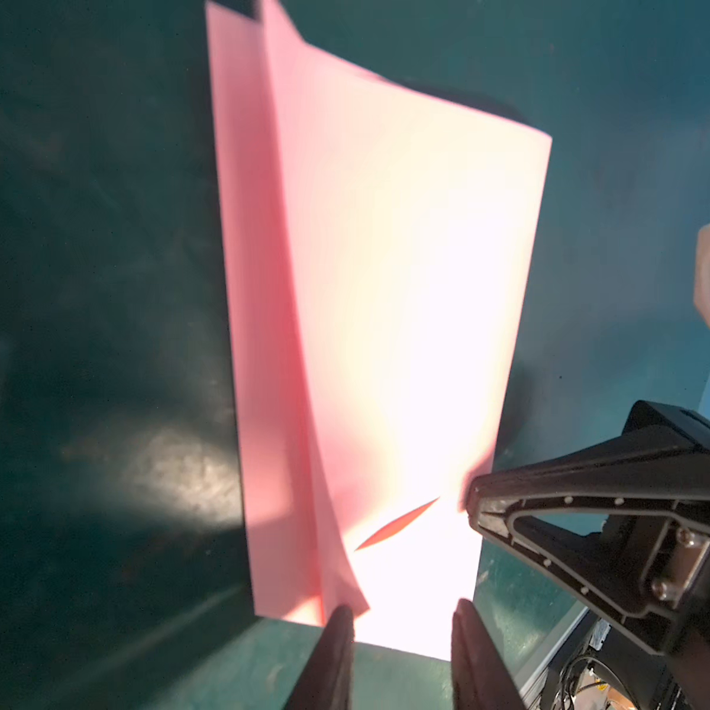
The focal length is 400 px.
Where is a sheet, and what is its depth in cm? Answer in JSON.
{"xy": [383, 308], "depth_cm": 9.2}
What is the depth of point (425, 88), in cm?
8.2
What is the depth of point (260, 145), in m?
0.06
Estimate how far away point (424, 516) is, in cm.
13.1
